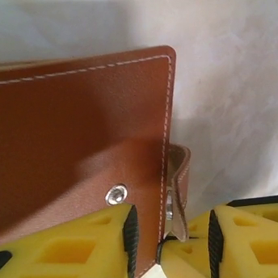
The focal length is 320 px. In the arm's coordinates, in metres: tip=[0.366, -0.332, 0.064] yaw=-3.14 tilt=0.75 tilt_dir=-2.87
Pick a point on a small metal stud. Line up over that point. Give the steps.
Small metal stud: pixel (115, 193)
Going straight down, the gripper lands at: (106, 173)
Gap right in the image ~ 0.004 m
Gap up in the image ~ -0.010 m
Image right, in the arm's axes = (cos(yaw), sin(yaw)) = (cos(-3.14), sin(-3.14)) = (-1.000, -0.002)
Image up, in the arm's axes = (-sin(yaw), cos(yaw)) = (0.002, -1.000)
Move = gap right * image right + gap up * image up = 0.004 * (-1.000, -0.002) + (-0.010) * (0.002, -1.000) = (-0.004, 0.010) m
Target = tip + move = (0.366, -0.332) + (-0.004, 0.010) = (0.362, -0.322) m
Distance to move = sqrt((-0.004)**2 + 0.010**2) = 0.011 m
Lined up before moving (within 0.02 m)? 0.011 < 0.02, so yes
